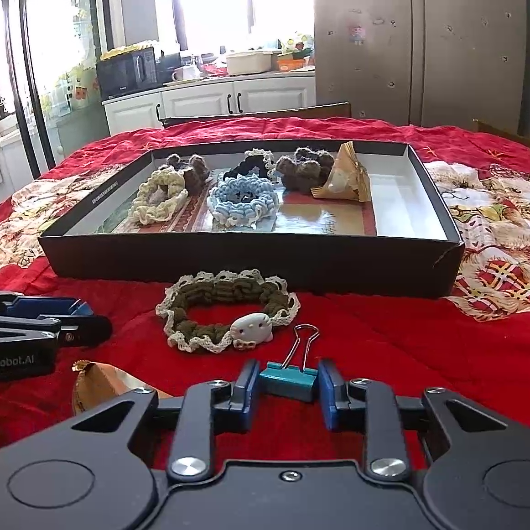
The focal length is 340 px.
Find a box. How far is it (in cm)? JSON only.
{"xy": [400, 244], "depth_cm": 18.3}
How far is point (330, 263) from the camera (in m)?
0.200
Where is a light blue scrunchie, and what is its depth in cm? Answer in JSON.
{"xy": [230, 207], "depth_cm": 26.9}
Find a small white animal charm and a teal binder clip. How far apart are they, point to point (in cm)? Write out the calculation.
Small white animal charm: at (250, 330), depth ≈ 17.9 cm
Teal binder clip: at (286, 380), depth ≈ 14.4 cm
Offset in the image plane ≈ 2.6 cm
Depth offset = 17.9 − 14.4 = 3.5 cm
Straight-line distance = √(offset in the image plane² + depth offset²) = √(2.6² + 3.5²) = 4.4 cm
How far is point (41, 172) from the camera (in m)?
1.483
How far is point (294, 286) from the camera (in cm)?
21.4
